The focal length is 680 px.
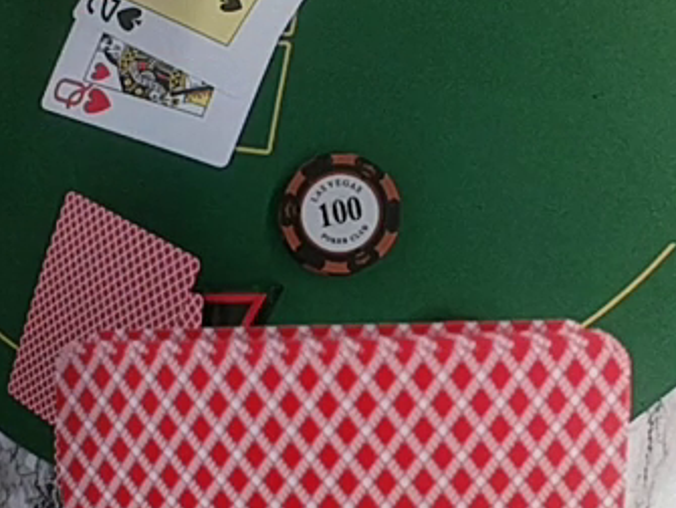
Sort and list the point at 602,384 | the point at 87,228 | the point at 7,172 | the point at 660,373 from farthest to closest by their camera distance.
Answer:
the point at 7,172, the point at 87,228, the point at 660,373, the point at 602,384

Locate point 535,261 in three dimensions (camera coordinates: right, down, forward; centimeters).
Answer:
(6.6, 0.2, 22.3)

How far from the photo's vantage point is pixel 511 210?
225mm

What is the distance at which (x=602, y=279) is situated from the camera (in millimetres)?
219

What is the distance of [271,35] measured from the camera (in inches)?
9.54

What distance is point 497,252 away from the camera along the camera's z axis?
225mm

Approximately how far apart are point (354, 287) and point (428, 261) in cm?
2.7

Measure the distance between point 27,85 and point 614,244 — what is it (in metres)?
0.236

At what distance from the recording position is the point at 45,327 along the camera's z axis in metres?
0.244

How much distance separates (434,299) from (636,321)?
7.0 centimetres

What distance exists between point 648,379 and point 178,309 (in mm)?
163

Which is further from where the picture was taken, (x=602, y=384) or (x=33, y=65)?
(x=33, y=65)

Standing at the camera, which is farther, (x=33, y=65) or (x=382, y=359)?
(x=33, y=65)

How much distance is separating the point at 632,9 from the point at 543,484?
0.213m

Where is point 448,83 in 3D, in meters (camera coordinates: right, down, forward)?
(0.039, -0.060, 0.231)

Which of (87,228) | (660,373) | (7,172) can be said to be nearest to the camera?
(660,373)

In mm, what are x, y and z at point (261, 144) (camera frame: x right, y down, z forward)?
(-27, -39, 240)

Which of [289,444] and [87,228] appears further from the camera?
[87,228]

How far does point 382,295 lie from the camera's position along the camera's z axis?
0.230 metres

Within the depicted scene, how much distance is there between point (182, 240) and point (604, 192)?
15.0 cm

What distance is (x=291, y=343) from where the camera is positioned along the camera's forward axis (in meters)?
0.068

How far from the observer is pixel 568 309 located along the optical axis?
22.0 cm

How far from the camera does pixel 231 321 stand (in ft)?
0.749
